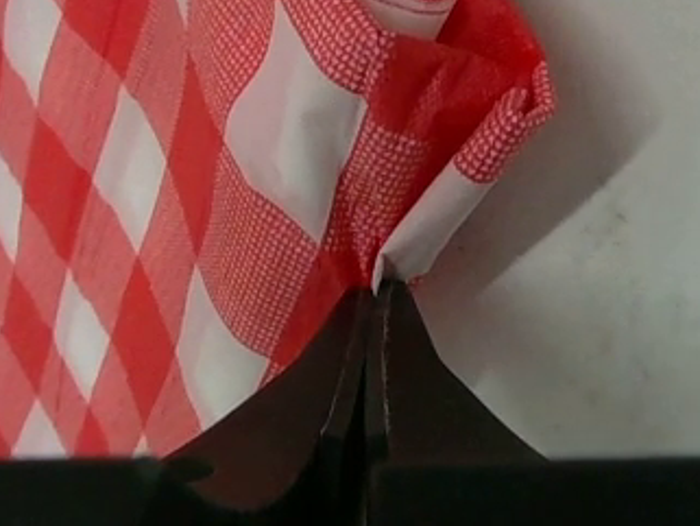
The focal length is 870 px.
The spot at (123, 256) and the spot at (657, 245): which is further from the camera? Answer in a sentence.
Between the spot at (123, 256) and the spot at (657, 245), the greater distance from the camera belongs to the spot at (123, 256).
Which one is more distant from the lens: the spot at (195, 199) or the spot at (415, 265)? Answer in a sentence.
Checking the spot at (195, 199) against the spot at (415, 265), the farther from the camera turns out to be the spot at (195, 199).
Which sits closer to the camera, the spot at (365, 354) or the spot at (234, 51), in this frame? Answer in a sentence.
Of the two, the spot at (365, 354) and the spot at (234, 51), the one nearest the camera is the spot at (365, 354).
